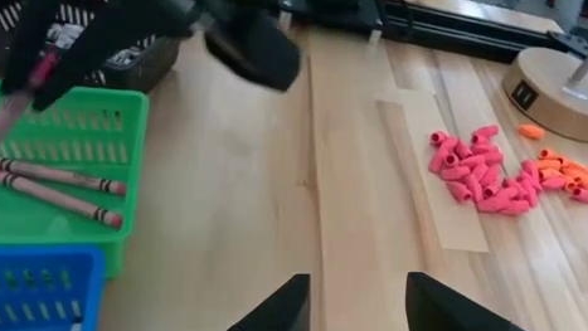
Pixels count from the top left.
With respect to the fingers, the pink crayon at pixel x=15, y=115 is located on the left.
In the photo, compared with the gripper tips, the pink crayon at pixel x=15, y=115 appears higher.
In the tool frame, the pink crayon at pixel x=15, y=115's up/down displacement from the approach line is 36 millimeters up.
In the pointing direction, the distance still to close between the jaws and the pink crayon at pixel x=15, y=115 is 86 millimeters.
